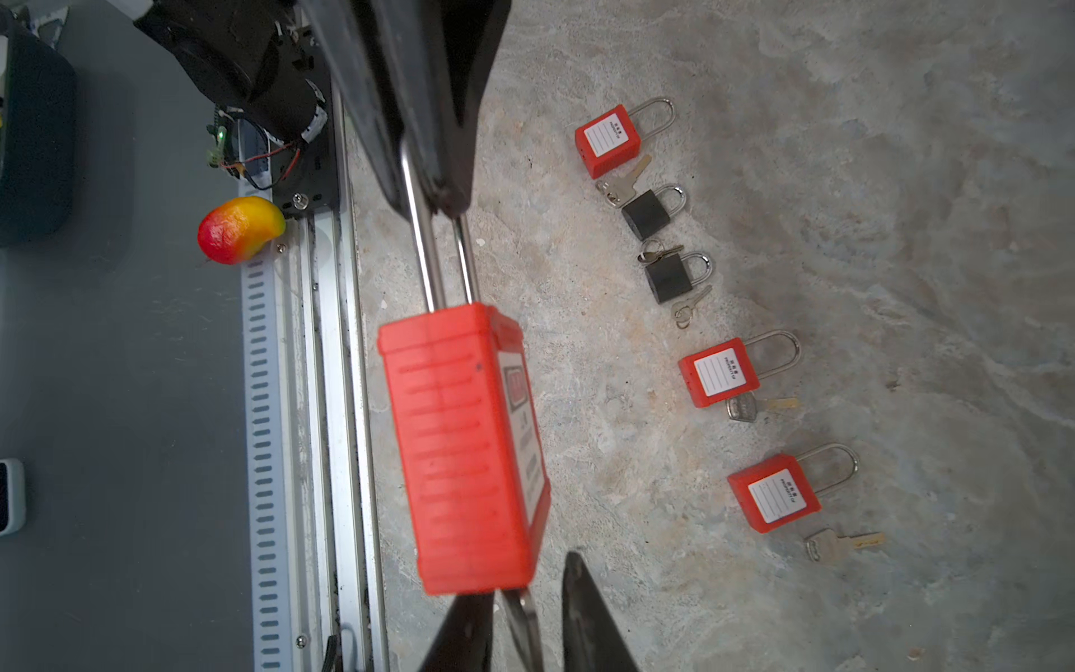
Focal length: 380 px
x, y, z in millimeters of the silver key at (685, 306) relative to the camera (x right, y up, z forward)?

[140, 42, 319]

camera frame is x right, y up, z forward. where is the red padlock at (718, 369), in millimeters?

[154, -7, 291]

